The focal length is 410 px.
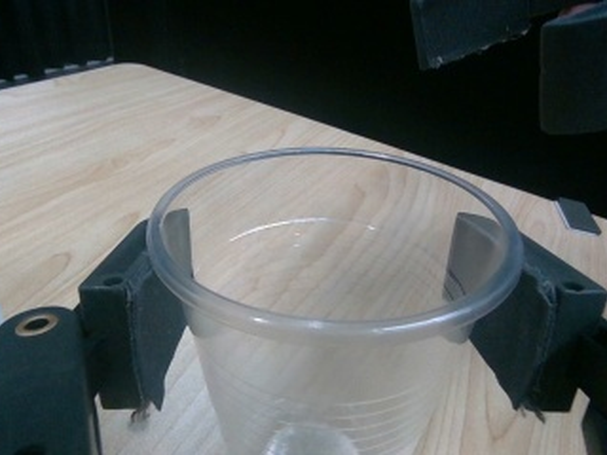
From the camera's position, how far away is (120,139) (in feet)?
1.093

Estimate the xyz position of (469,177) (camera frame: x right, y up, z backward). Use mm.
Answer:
(143, 43, -362)

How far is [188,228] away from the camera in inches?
3.50

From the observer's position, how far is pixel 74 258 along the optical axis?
216mm

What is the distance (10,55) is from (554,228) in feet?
7.702

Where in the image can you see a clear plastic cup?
[327,285]

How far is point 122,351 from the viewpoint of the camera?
7.0 cm

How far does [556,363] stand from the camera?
0.229ft

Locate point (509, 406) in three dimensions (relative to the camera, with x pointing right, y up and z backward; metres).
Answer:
(0.089, -0.078, -0.183)

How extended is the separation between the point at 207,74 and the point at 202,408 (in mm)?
1202

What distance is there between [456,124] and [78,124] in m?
0.487

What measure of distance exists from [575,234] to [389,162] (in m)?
0.279

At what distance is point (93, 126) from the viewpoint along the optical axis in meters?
0.348

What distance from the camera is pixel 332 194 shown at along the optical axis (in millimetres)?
100

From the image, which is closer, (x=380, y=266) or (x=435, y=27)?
(x=380, y=266)

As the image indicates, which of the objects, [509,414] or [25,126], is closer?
[509,414]

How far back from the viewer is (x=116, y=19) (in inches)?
50.90
